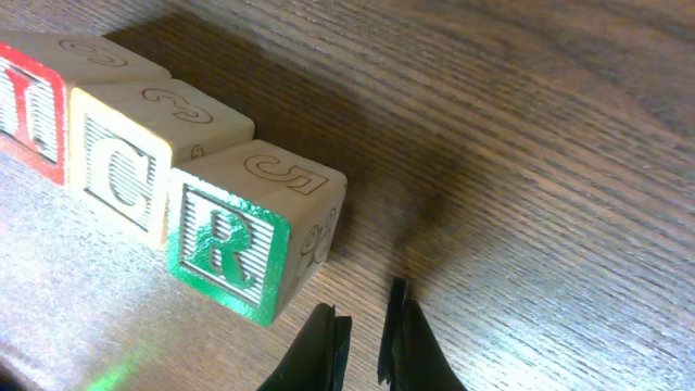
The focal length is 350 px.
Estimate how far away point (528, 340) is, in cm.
9.0
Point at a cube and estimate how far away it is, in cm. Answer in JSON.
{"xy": [150, 125], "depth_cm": 7.4}
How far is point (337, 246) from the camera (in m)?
0.101
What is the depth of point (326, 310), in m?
0.083
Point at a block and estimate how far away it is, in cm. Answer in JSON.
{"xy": [256, 197], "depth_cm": 7.2}
